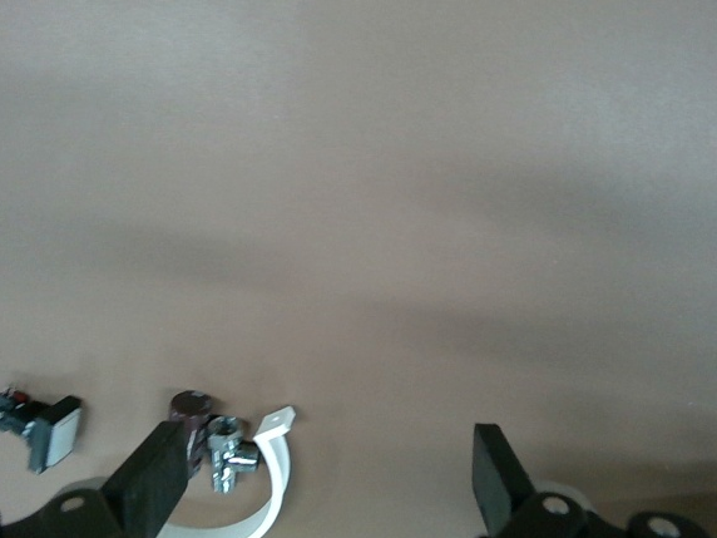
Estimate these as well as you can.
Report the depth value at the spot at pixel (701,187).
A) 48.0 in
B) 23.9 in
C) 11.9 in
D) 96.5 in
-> C) 11.9 in
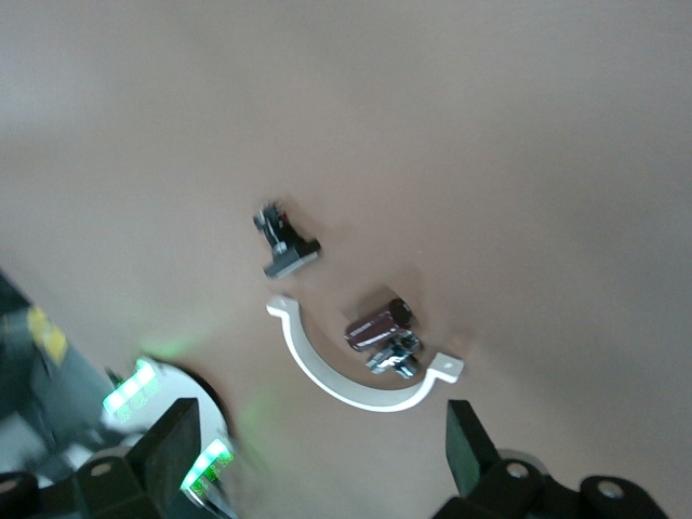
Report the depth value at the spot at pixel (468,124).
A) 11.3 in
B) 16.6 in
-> A) 11.3 in
